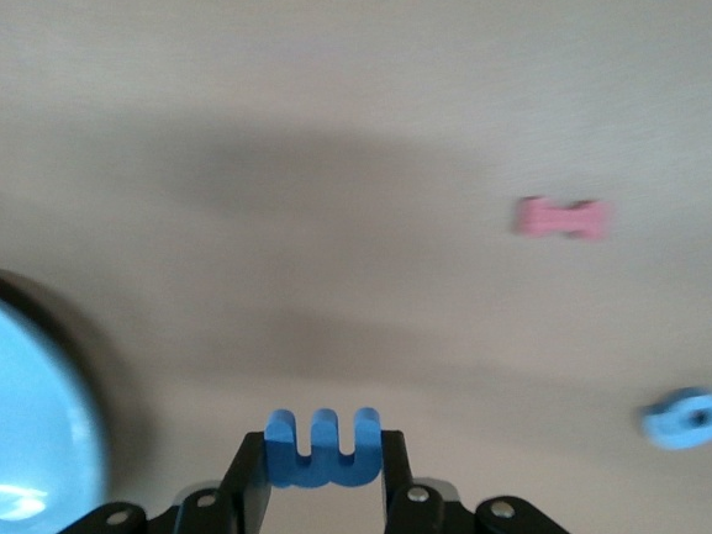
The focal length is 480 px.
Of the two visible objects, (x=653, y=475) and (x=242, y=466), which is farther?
(x=653, y=475)

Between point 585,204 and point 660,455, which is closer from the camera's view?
point 585,204

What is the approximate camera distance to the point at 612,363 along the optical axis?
22.2 centimetres

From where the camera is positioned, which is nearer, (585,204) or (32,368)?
(585,204)

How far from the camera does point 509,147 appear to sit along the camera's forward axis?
0.21 m

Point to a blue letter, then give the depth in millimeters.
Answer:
[322, 448], 145 millimeters

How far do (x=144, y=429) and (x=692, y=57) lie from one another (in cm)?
31.4

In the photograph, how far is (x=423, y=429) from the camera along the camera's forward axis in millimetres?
242

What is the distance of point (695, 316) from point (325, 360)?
173mm

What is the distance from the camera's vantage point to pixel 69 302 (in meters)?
0.25

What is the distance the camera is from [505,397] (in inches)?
9.17

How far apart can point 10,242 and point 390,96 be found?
0.678 ft

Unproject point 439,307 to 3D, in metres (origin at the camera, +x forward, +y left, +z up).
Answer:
(0.226, -0.040, -0.019)

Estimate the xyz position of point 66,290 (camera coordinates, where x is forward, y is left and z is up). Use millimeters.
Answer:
(248, 152, -12)

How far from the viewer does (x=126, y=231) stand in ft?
0.78

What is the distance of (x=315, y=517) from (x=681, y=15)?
0.29 m

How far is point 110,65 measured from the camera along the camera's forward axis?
219mm

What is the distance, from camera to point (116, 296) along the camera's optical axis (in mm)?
245
